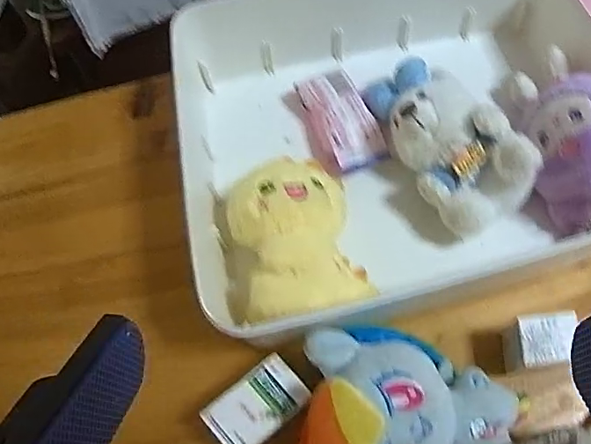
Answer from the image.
- To shift a zoomed-in viewing window from the pink packet at pixel (347, 138) over to the purple plush, would the window move left or right?
- Right
- After rotating this photo by 180 degrees, is the purple plush to the right or left of the pink packet at pixel (347, 138)?
- Left
